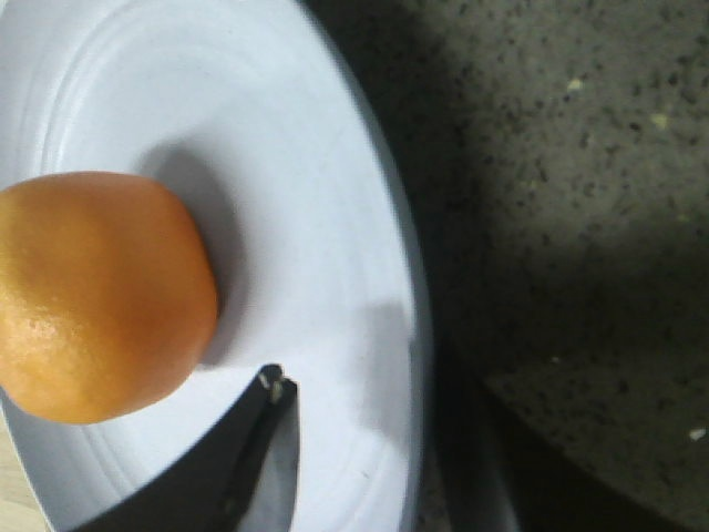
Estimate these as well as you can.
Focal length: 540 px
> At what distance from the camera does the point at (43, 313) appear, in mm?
133 mm
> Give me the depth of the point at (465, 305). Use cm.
12.7 cm
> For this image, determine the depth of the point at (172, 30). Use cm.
16.7 cm
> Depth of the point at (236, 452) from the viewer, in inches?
3.1 in
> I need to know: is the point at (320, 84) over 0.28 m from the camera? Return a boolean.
false
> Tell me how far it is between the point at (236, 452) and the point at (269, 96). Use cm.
9.8 cm
